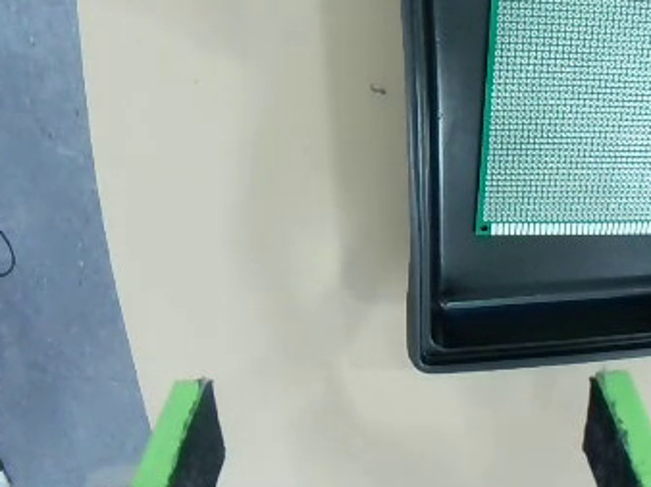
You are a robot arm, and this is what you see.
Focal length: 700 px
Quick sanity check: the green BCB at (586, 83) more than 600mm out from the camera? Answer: no
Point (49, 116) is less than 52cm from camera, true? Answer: no
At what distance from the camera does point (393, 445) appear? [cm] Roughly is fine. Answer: Roughly 33cm from the viewpoint.
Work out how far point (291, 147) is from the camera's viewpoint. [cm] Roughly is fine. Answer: The camera is 26cm from point (291, 147).
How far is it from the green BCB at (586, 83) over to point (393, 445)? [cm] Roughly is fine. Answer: I get 20cm.
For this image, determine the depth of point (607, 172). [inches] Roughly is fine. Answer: Around 10in.
